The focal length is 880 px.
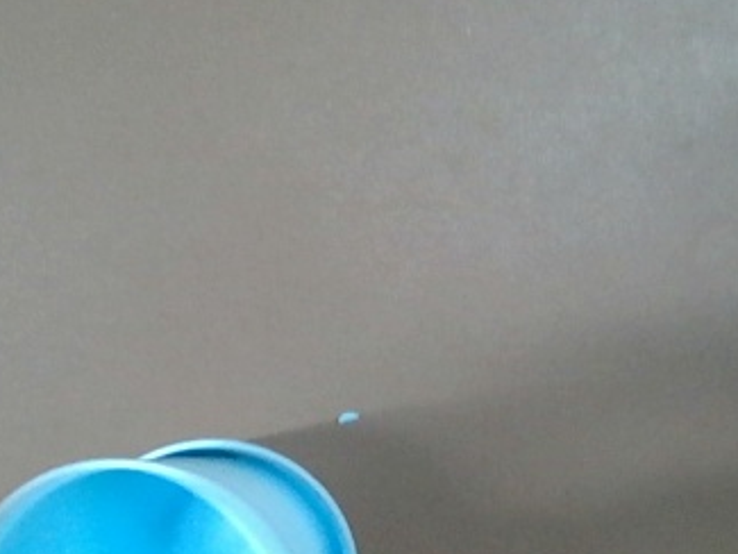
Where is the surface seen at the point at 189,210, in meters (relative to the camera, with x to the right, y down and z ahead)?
(-0.062, -0.023, 0.308)

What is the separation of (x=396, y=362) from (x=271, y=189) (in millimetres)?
74

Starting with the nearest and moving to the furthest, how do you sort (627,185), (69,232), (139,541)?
(139,541) < (69,232) < (627,185)

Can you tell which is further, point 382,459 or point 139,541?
point 382,459

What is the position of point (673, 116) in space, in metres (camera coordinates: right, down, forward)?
(0.110, -0.057, 0.327)

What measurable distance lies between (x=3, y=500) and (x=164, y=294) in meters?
0.091

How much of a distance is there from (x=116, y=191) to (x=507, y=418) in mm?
158

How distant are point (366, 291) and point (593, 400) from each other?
0.091 meters

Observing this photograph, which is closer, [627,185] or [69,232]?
[69,232]

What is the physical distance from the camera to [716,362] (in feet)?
1.060

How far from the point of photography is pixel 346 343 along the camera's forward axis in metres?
0.310

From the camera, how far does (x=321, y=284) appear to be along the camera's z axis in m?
0.311

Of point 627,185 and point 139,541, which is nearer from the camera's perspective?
point 139,541

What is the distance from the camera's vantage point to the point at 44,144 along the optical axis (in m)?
0.305

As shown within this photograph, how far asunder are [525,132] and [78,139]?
15.6 cm

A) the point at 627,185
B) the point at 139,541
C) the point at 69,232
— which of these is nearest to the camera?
the point at 139,541

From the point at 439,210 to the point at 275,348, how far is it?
0.076 m

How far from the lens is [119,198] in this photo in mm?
306

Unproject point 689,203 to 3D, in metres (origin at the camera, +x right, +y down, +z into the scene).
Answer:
(0.116, -0.026, 0.326)

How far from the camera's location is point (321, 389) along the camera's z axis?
0.308 metres

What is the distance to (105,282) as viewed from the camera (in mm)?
304

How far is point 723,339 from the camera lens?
324mm

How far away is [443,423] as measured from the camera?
312 millimetres
